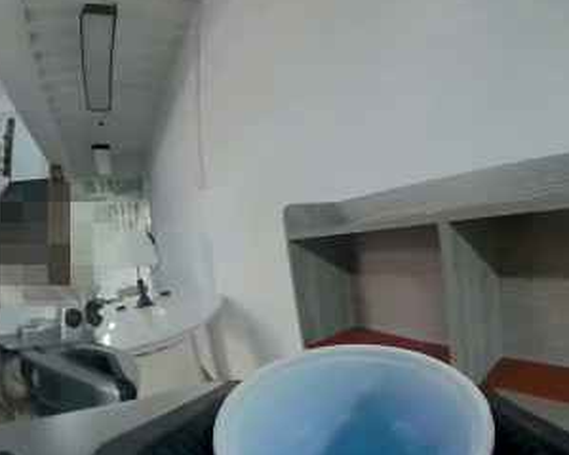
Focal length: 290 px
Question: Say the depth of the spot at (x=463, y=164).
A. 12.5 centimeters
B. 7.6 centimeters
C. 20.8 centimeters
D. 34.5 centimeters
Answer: D

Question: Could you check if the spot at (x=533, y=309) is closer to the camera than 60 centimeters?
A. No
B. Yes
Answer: B

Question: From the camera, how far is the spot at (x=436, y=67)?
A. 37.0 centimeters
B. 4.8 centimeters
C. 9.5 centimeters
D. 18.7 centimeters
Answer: A

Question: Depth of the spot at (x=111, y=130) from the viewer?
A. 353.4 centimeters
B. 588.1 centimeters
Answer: A

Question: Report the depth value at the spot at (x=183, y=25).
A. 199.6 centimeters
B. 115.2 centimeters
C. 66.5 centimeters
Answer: A

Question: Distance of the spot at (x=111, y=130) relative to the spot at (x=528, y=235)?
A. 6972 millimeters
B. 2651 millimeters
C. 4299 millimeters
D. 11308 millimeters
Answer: C

